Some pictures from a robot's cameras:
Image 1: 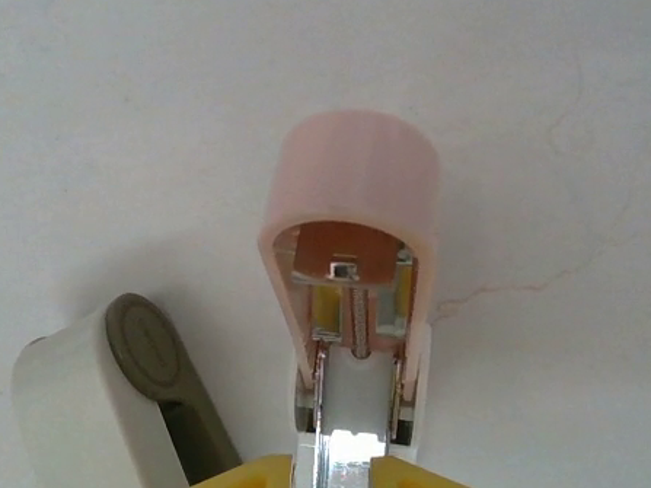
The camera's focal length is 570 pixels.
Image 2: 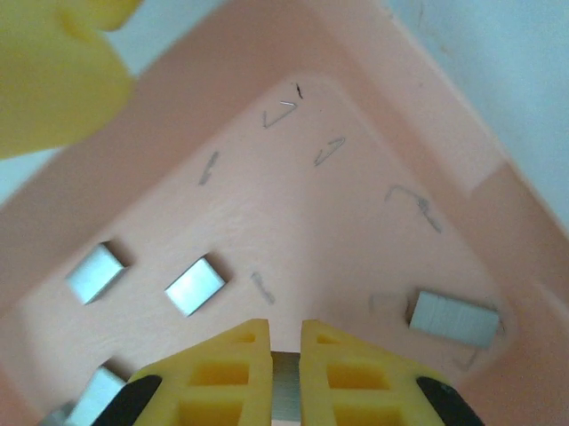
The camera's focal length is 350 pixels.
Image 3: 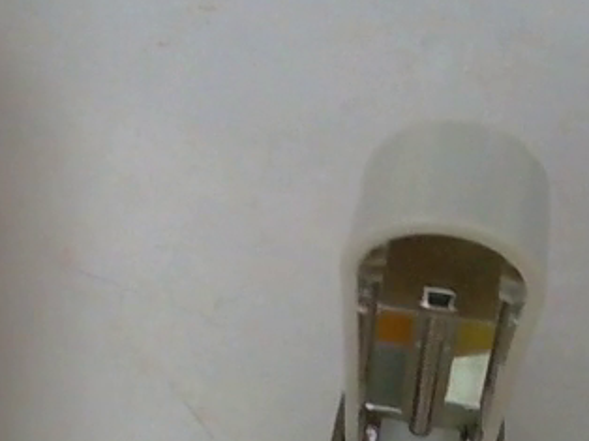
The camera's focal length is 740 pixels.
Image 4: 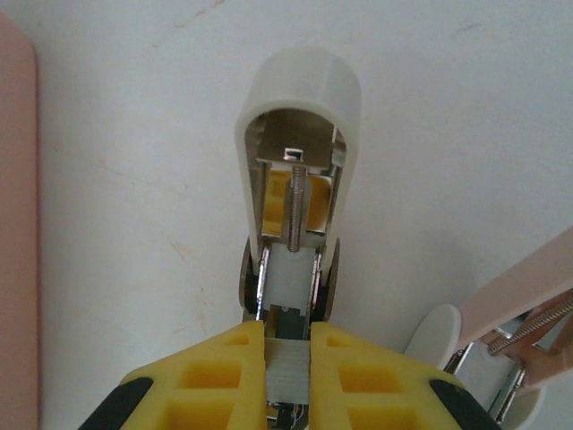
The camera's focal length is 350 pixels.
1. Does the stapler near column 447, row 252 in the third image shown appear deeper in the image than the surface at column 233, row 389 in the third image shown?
no
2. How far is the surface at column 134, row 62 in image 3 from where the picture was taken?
Roughly 16.4cm.
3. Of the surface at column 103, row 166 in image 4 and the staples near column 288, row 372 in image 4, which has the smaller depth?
Should be the staples near column 288, row 372 in image 4.
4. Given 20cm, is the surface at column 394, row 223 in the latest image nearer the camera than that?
yes
